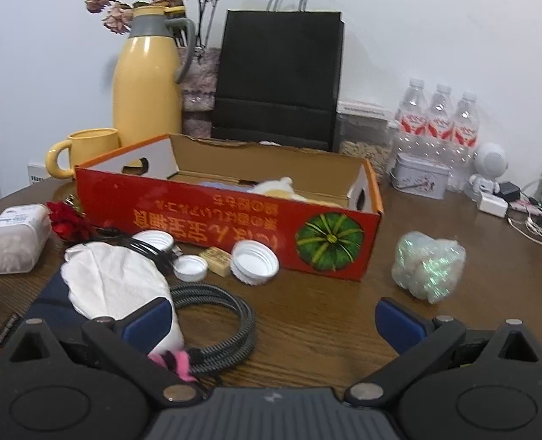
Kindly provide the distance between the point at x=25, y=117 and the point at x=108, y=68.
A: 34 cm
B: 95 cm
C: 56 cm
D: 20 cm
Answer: C
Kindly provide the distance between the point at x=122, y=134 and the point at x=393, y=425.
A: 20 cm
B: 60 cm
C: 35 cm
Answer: B
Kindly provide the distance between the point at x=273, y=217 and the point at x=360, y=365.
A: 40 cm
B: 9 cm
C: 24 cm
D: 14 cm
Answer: D
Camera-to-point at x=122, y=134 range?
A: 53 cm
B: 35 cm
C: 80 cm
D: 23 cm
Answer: A
